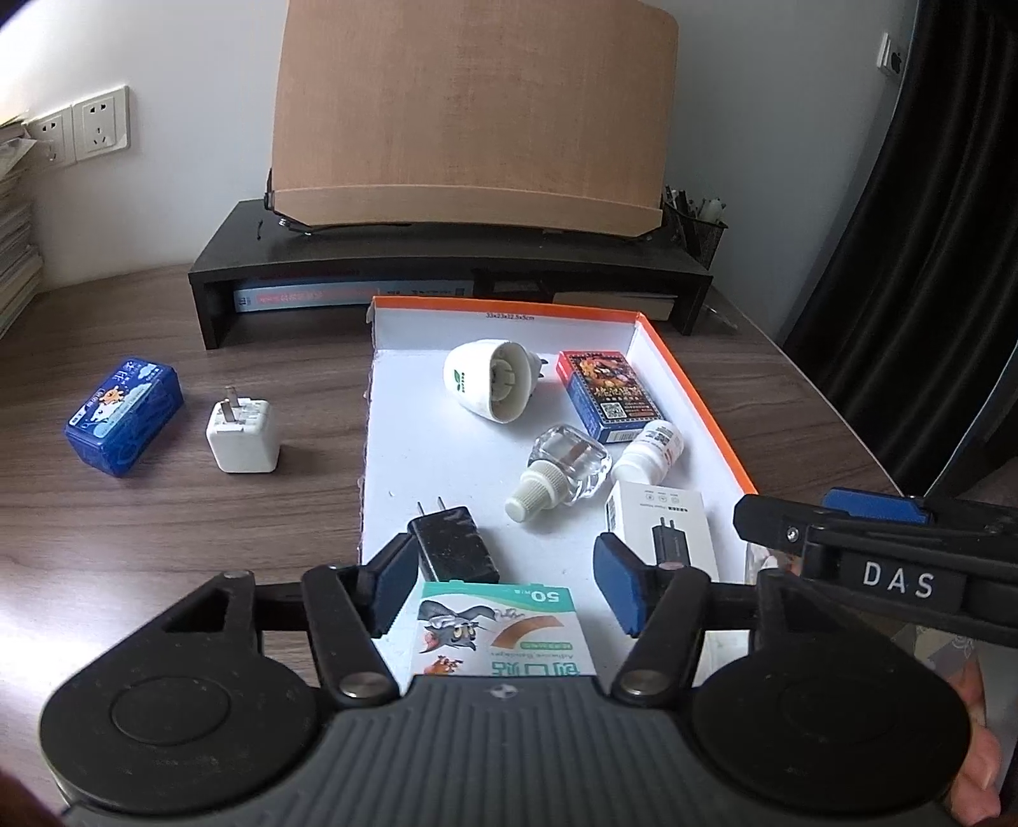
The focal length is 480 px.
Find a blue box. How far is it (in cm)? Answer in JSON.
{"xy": [125, 423], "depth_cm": 24.1}
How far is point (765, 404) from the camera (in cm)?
41.9
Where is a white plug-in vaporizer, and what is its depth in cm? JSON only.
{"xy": [490, 382], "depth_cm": 29.4}
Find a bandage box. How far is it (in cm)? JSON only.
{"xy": [500, 627], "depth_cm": 18.1}
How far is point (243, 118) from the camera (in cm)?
38.1
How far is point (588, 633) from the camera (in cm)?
22.9
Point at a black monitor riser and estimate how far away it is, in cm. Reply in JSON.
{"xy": [445, 248], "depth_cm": 37.2}
